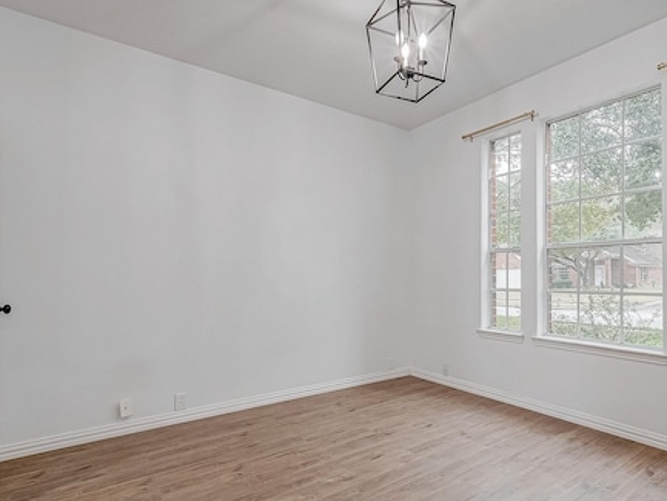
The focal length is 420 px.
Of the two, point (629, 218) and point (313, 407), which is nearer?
point (629, 218)

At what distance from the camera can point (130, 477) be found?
2648 mm

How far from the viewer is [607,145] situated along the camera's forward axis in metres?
3.23

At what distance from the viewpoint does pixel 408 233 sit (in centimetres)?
510

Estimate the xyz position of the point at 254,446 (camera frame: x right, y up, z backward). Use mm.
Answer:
(-544, -1401, -3026)

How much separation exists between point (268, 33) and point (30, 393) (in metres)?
3.06

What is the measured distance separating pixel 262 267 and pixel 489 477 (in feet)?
8.65

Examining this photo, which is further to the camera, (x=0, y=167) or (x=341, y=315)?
(x=341, y=315)

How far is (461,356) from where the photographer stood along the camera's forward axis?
4317 mm

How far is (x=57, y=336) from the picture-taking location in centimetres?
322

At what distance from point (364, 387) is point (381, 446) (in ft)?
5.08

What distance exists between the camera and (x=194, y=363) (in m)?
3.71

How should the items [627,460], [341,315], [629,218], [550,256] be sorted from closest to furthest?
[627,460] → [629,218] → [550,256] → [341,315]

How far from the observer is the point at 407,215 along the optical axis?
511 centimetres

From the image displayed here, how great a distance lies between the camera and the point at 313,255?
4418mm

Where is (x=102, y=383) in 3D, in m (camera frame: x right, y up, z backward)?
(-1.70, -1.00, -3.34)

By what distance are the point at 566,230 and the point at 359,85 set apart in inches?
92.1

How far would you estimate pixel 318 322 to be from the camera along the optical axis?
14.4 feet

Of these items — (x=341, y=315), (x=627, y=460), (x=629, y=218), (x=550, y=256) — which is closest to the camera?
(x=627, y=460)

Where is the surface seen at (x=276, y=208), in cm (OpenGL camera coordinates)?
(-52, 39, -421)

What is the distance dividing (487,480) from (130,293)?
291 centimetres

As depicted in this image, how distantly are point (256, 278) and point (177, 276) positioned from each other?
69 cm

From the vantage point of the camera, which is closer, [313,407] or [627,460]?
[627,460]
